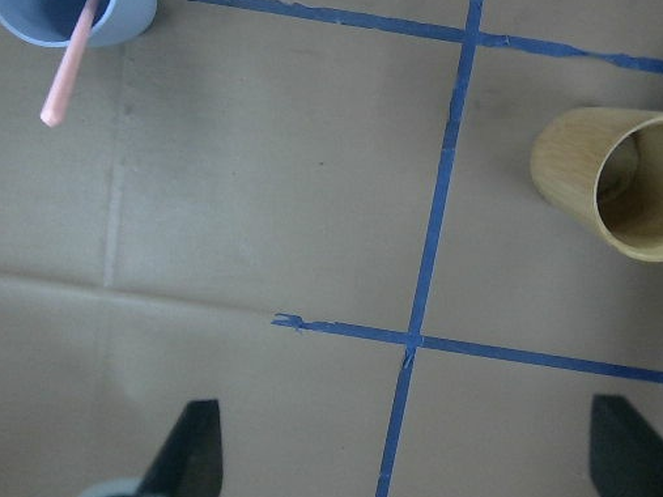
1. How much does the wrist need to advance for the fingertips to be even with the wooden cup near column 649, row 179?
265 mm.
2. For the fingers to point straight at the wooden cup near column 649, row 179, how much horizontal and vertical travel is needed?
190 mm right, 43 mm up.
